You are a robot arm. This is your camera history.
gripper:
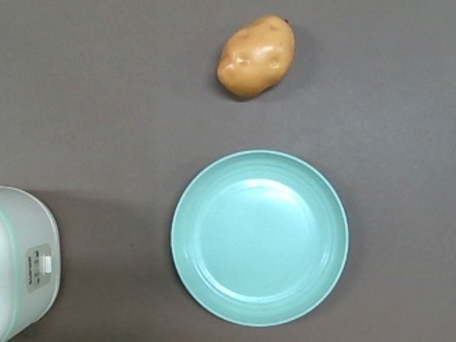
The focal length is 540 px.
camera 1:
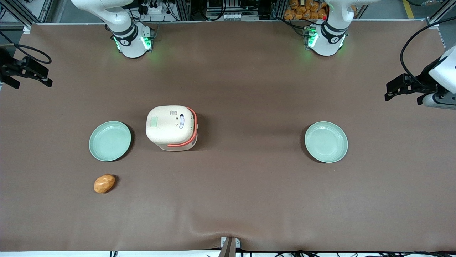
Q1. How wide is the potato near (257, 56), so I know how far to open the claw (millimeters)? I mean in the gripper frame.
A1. 89 mm.

